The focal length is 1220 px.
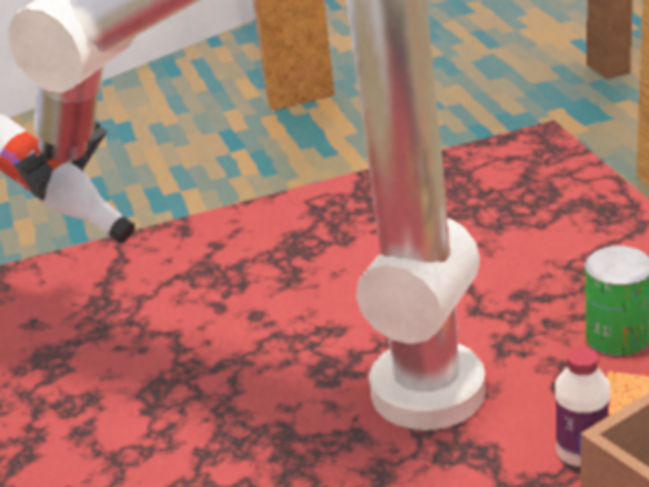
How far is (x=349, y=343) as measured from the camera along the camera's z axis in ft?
4.967

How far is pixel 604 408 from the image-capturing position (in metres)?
1.254

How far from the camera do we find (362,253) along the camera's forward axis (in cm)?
168.3

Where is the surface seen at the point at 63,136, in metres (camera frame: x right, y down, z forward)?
(-0.304, -0.125, 1.411)

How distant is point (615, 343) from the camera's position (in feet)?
4.668

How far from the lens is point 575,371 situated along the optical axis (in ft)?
4.067

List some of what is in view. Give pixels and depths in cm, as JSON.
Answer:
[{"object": "bottle", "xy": [579, 402], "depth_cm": 124.3}, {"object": "can", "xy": [617, 301], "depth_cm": 139.1}]

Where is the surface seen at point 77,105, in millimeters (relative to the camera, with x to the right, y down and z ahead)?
(-282, -157, 1382)

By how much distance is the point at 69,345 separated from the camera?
1.575m

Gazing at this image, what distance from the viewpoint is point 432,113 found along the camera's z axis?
1205 millimetres

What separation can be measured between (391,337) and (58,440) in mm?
417

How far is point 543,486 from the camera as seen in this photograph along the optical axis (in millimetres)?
1272
